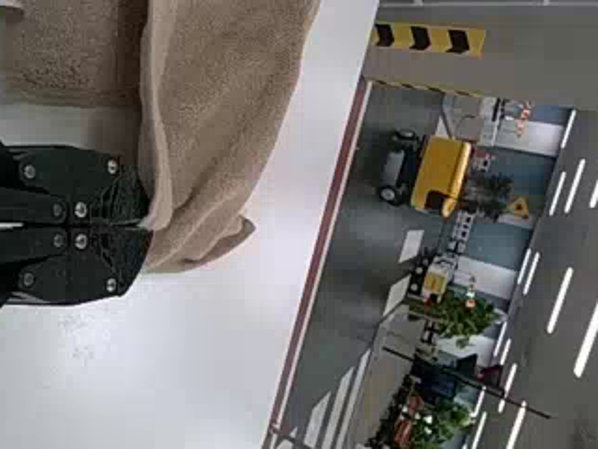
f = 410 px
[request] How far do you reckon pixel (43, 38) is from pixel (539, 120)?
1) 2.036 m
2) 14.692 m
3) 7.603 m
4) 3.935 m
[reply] 2)
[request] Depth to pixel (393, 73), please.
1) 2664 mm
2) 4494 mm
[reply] 1)
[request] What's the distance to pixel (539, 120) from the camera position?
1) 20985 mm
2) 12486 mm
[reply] 2)
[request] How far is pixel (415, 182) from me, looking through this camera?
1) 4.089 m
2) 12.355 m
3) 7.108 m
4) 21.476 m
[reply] 1)
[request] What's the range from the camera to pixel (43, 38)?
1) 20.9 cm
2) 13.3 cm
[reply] 1)
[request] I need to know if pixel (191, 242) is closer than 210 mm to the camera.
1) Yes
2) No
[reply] 2)
